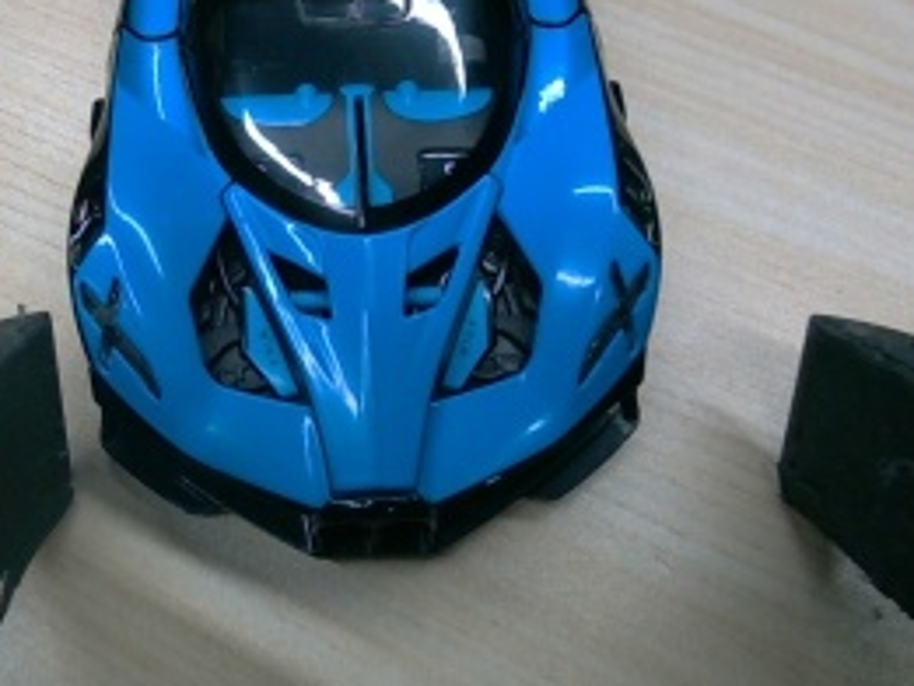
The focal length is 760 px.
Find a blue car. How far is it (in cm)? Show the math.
Pixel: (365, 239)
Endpoints: (71, 213), (656, 213)
Span in pixels = 656 - 71 = 585 px
Actual span: about 6.6 cm
Distance from the camera = focal length * actual span / span in pixels = 760 * 6.6 / 585 = 8.6 cm
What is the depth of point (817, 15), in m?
0.135
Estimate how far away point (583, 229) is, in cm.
8.5
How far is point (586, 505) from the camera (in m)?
0.096
